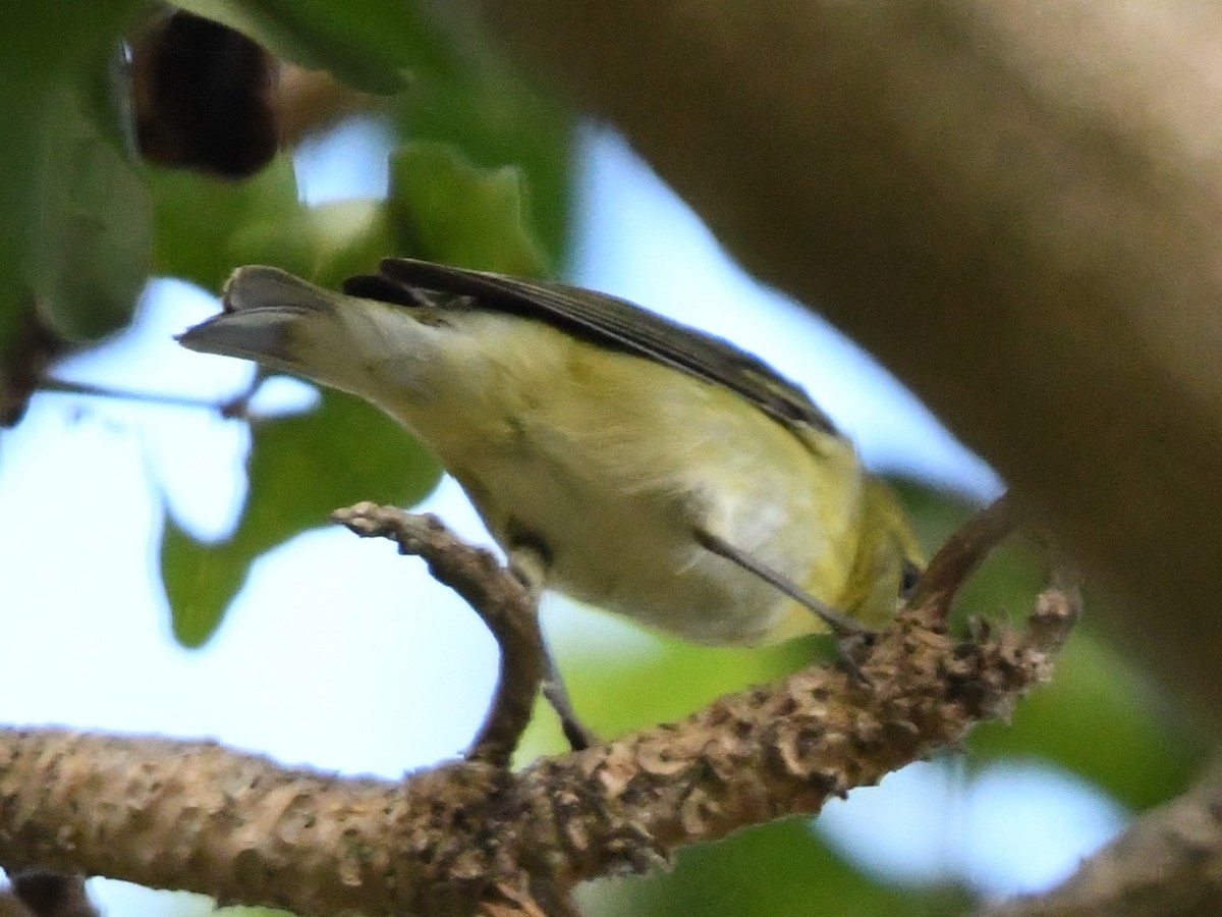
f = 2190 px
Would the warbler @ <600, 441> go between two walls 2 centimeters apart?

no

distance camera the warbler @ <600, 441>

27.0 centimeters

